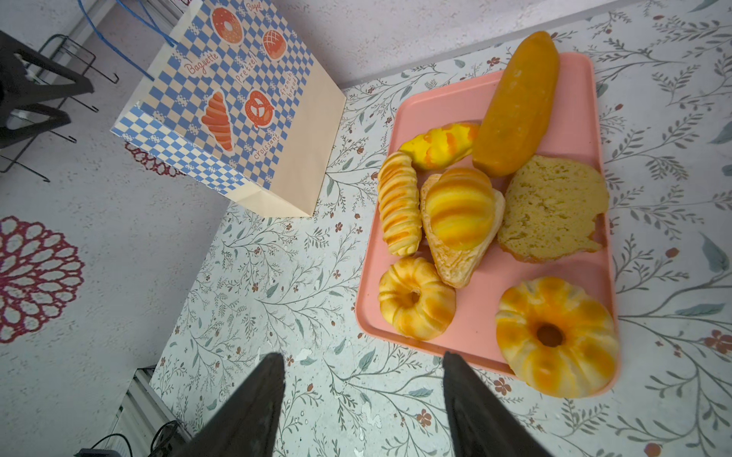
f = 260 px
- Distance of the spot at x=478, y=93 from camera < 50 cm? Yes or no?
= Yes
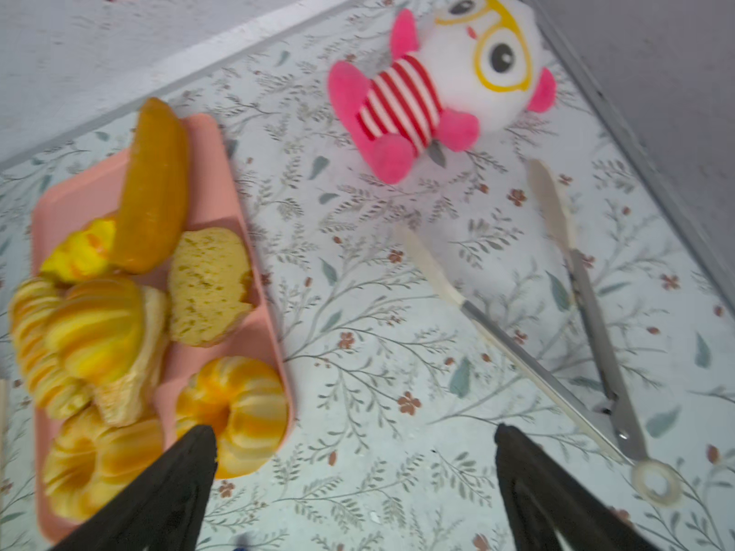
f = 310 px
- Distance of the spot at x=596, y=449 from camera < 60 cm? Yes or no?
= Yes
